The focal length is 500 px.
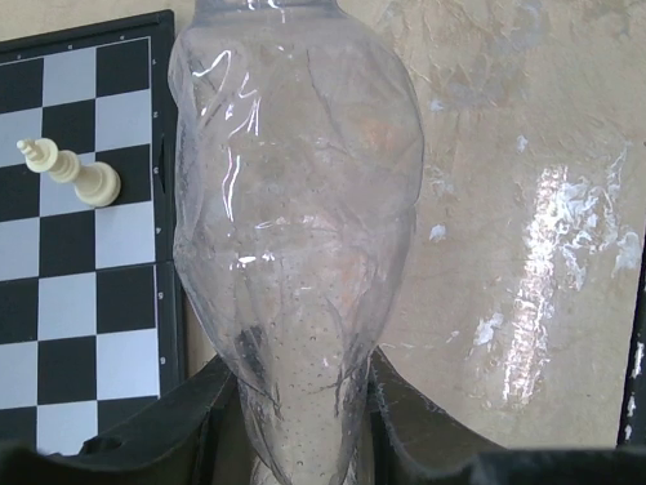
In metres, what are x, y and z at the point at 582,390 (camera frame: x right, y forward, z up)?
(0.133, 0.250, -0.076)

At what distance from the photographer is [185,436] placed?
0.240ft

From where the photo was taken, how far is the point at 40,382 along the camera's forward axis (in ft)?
0.906

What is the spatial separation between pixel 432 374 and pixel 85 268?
0.202m

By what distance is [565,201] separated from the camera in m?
0.272

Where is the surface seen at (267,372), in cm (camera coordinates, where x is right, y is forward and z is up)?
(-0.9, 8.2, -2.1)

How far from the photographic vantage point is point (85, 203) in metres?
0.287

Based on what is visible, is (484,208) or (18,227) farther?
(18,227)

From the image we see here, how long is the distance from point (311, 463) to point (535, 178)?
0.237m

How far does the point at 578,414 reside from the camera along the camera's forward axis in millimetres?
248

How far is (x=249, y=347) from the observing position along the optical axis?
0.081m

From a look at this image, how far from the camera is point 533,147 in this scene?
0.281 meters

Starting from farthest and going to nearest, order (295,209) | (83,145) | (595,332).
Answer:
(83,145) > (595,332) > (295,209)

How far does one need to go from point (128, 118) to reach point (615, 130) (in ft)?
0.920

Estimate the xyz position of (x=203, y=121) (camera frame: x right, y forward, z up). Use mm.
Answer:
(-19, 79, 19)

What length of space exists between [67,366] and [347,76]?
0.260m

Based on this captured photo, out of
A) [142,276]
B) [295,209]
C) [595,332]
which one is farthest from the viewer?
[142,276]

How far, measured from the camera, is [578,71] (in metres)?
0.287

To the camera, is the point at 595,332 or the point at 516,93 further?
the point at 516,93

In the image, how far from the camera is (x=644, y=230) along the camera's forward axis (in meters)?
0.262

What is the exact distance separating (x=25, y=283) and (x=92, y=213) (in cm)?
5.5

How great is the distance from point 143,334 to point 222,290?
0.703 ft
